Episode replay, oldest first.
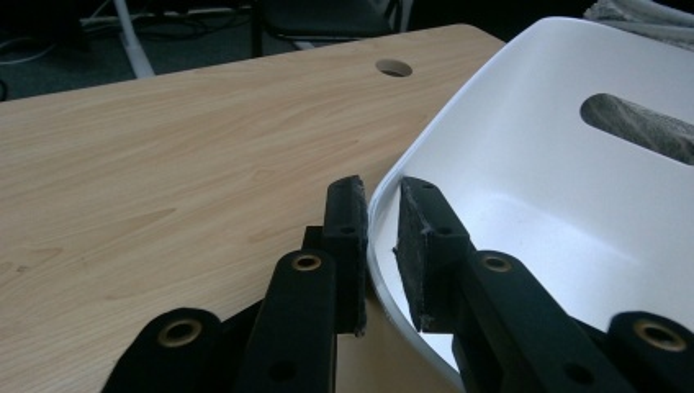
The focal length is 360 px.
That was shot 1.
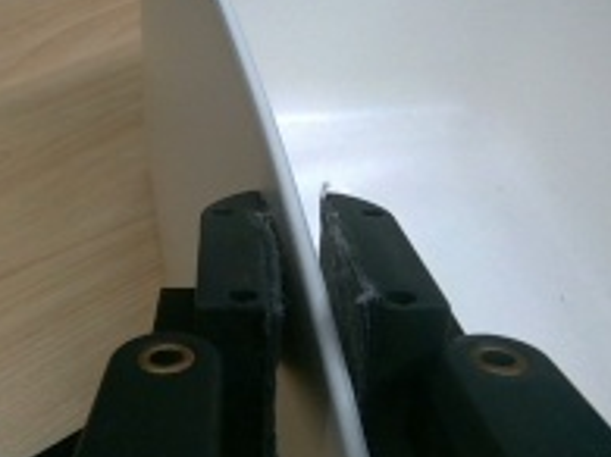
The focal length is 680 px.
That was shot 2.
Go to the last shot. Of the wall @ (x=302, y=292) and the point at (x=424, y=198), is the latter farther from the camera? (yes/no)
Yes

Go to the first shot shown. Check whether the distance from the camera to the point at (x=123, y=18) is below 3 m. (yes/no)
Yes

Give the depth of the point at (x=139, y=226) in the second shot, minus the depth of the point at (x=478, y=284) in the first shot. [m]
0.206 m

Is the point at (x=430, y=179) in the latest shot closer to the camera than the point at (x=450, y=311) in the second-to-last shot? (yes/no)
No

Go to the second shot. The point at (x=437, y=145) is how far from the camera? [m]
Approx. 0.314 m

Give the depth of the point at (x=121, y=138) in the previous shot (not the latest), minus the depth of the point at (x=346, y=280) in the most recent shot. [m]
0.226 m

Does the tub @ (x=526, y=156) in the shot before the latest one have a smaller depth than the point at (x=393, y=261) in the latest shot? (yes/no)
No

